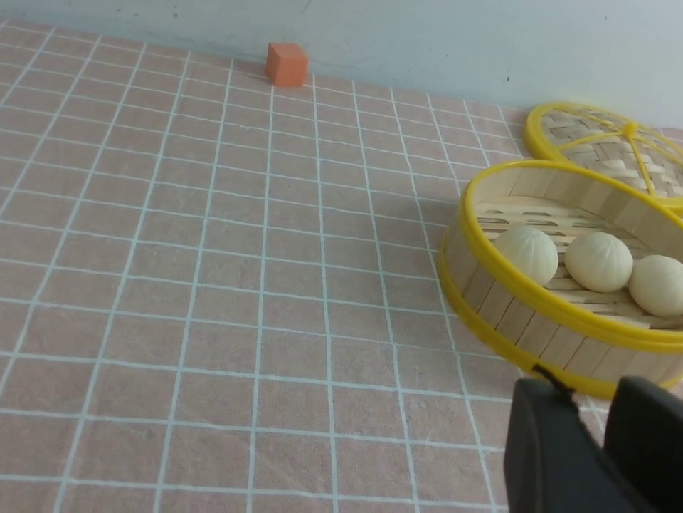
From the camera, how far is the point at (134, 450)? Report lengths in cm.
roughly 34.9 cm
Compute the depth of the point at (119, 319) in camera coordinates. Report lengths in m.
roughly 0.415 m
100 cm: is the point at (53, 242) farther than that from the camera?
no
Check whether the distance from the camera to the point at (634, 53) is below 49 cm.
no
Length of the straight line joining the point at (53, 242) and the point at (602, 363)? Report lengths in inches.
roughly 15.4 in
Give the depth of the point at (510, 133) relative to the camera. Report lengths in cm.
roughly 76.6 cm
